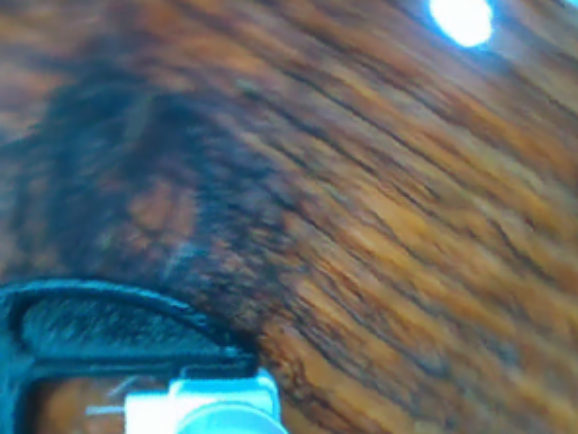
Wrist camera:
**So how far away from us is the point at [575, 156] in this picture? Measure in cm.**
around 39.3 centimetres

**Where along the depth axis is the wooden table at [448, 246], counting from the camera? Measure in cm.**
around 38.9 centimetres

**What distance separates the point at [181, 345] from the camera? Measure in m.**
around 0.364 metres

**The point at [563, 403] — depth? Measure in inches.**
around 15.4 inches

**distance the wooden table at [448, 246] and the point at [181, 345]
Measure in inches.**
around 4.9 inches

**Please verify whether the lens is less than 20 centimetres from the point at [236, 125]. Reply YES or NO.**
NO

